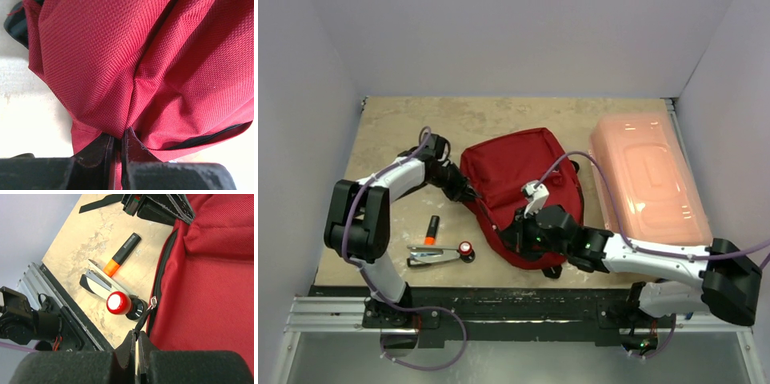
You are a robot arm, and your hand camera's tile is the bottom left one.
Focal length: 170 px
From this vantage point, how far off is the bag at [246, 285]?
About 0.175 m.
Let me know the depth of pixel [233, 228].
Looks like 0.164 m.
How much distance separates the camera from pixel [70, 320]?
It's 0.416 m away.
